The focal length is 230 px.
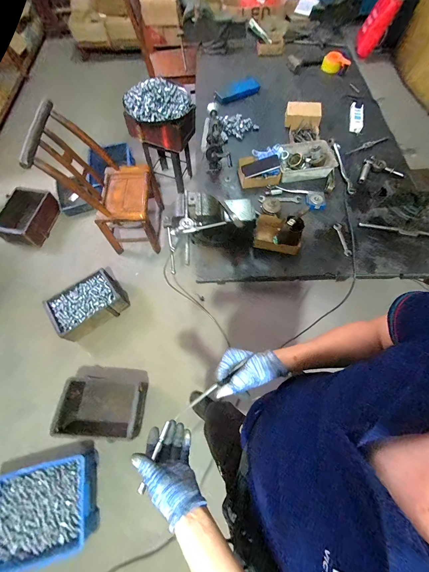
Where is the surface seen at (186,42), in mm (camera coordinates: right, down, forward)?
(-183, -1571, 1511)

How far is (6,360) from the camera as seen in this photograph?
1471mm

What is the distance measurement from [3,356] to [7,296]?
0.397 meters

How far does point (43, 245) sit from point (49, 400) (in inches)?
40.56

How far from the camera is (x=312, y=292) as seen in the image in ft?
4.508

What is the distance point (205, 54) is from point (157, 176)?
78.8cm

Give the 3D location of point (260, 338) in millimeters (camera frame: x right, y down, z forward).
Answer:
(273, 308, 1380)

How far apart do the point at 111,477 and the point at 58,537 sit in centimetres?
26.0

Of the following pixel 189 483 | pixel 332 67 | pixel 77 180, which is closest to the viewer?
pixel 189 483

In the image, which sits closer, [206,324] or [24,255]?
[206,324]

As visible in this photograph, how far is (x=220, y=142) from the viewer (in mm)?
958

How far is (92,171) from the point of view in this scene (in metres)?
1.240

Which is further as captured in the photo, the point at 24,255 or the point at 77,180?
the point at 24,255

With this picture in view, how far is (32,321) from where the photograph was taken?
1.594 m

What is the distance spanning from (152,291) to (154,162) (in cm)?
105.9

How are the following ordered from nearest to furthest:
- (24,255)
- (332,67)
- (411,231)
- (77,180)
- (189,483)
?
(189,483), (411,231), (77,180), (332,67), (24,255)

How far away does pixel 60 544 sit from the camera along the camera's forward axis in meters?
0.946

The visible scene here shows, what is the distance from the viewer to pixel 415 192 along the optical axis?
886mm

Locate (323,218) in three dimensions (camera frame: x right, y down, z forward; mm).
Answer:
(446, -278, 965)

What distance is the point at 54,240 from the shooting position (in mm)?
1673

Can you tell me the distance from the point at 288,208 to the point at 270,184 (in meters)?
0.135

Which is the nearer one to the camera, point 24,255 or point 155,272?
point 155,272

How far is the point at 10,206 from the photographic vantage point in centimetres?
153.0
